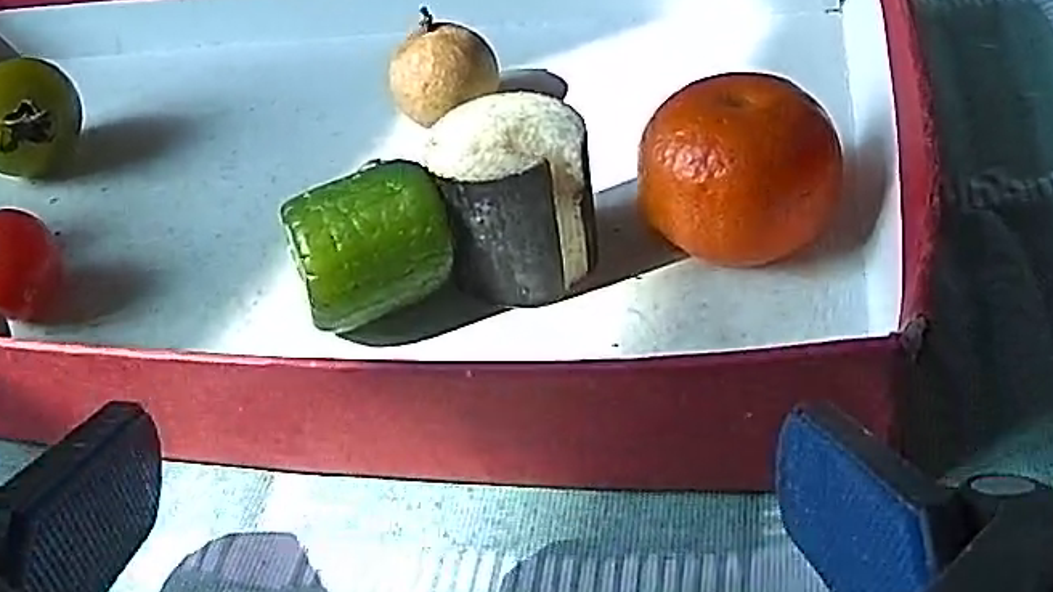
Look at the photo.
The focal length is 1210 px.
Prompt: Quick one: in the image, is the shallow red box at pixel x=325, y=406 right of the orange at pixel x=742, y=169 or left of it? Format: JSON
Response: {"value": "left"}

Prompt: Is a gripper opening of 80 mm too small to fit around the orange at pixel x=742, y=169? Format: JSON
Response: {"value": false}

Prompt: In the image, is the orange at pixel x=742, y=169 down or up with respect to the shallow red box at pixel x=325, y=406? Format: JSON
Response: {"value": "up"}

